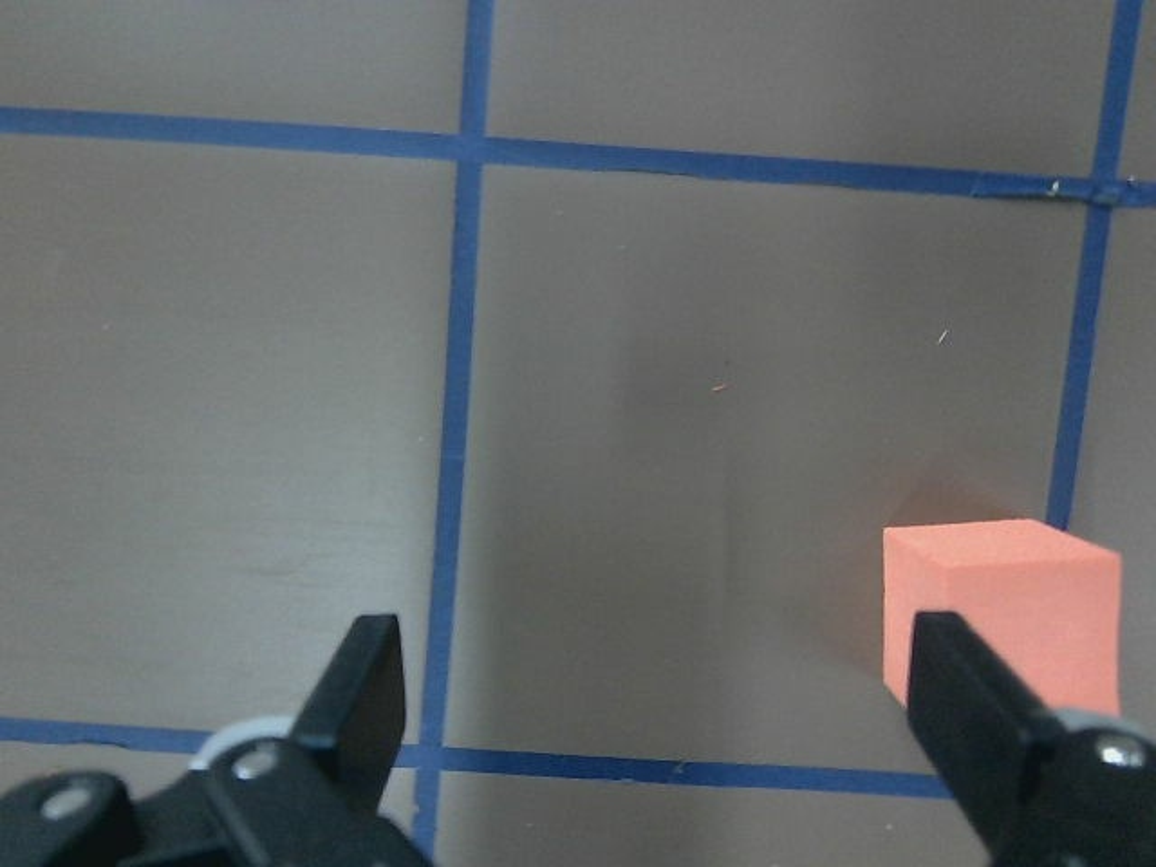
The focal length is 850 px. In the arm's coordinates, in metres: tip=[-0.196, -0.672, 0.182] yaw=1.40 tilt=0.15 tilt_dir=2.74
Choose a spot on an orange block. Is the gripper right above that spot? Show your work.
Orange block: pixel (1034, 587)
Where the gripper would land: (618, 500)
Error right in the image: about 0.134 m
Error up in the image: about -0.023 m
Image right, in the arm's axes = (cos(yaw), sin(yaw)) = (cos(1.40), sin(1.40)) = (0.170, 0.985)
Image up, in the arm's axes = (-sin(yaw), cos(yaw)) = (-0.985, 0.170)
Move = error right * image right + error up * image up = 0.134 * (0.170, 0.985) + (-0.023) * (-0.985, 0.170) = (0.045, 0.128) m
Target = tip + move = (-0.196, -0.672) + (0.045, 0.128) = (-0.151, -0.544) m
Distance to move = sqrt(0.045^2 + 0.128^2) = 0.136 m
Lined up (within 0.02 m)? 0.136 >= 0.02, so no
